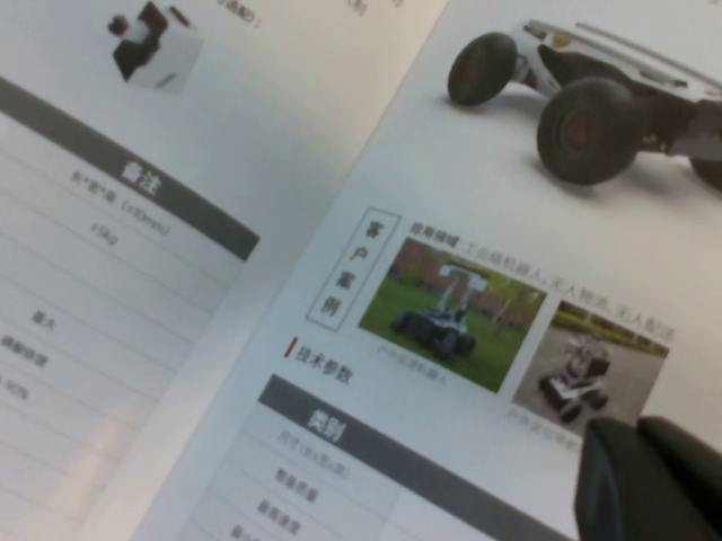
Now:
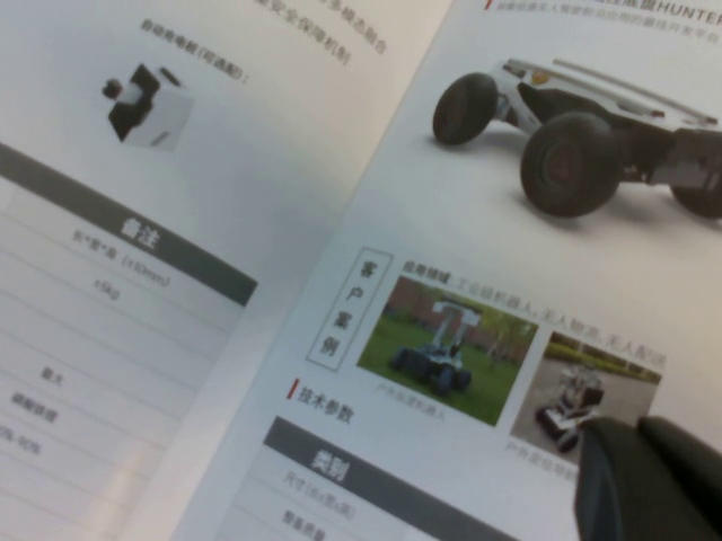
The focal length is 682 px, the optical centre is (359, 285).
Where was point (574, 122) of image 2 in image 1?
[595, 87]
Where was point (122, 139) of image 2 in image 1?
[126, 78]
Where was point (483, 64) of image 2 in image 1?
[503, 24]
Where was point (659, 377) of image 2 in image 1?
[666, 350]
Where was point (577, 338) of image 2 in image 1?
[585, 308]
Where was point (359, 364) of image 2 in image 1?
[360, 325]
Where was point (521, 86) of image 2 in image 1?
[542, 48]
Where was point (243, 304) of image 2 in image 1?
[243, 259]
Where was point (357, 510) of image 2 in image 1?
[351, 470]
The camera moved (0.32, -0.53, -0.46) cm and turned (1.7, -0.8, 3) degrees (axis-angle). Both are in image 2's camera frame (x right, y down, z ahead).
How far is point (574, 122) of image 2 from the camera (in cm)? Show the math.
In image 1: (595, 87)
Lens distortion: small
Corrected for the turn = (595, 87) rotated by (-1.7, 0.8, -3) degrees = (594, 96)
Disparity in y = 96 − 122 = -26 px
Pixels from centre = 96 − 285 = -189 px
Depth = (focal length × move down − pixels from centre × move ahead) ÷ disparity = (682 × (-0.53) − (-189) × (-0.46)) ÷ (-26) = (-361.46 − 86.94) ÷ (-26) = -448.4 ÷ (-26) = 17.2 cm
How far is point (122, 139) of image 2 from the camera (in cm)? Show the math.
In image 1: (126, 78)
Lens distortion: small
Corrected for the turn = (126, 78) rotated by (-1.7, 0.8, -3) degrees = (129, 113)
Disparity in y = 113 − 139 = -26 px
Pixels from centre = 113 − 285 = -172 px
Depth = (focal length × move down − pixels from centre × move ahead) ÷ disparity = (682 × (-0.53) − (-172) × (-0.46)) ÷ (-26) = (-361.46 − 79.12) ÷ (-26) = -440.58 ÷ (-26) = 16.9 cm
